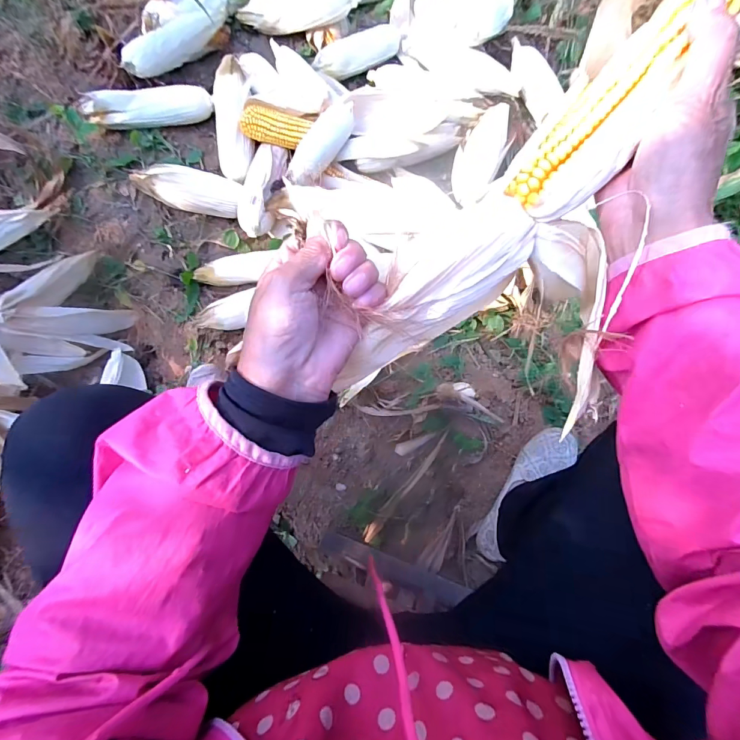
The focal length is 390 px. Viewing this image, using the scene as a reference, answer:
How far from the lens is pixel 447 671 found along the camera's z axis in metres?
0.22

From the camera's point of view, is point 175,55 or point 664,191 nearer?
point 664,191

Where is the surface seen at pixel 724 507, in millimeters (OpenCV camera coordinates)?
(189, 73, 210)

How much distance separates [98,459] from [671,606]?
0.36 m

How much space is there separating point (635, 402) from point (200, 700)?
324 mm

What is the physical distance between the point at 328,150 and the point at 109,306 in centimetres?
47.4

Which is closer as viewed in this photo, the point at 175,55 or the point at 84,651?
the point at 84,651

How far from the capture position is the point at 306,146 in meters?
0.67

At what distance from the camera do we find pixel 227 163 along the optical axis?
0.72 meters

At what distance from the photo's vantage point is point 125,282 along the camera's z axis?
70.3 cm

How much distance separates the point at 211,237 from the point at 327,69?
386mm

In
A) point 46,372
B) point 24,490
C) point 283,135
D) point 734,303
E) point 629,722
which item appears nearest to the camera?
point 629,722

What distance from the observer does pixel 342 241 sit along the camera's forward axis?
0.25 metres

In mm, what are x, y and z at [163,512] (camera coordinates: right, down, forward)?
(-114, 79, 218)

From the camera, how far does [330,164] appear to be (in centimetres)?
69.8

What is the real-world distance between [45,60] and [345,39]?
567 mm

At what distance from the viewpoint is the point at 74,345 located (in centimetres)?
65.5

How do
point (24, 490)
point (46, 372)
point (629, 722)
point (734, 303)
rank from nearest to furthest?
1. point (629, 722)
2. point (734, 303)
3. point (24, 490)
4. point (46, 372)

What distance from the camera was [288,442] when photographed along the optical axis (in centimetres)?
24.6

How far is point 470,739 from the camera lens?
0.607ft

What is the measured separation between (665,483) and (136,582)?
1.015 feet

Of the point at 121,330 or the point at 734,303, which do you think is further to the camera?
the point at 121,330

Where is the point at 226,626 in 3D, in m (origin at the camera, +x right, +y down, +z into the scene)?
(-0.097, 0.174, 0.267)
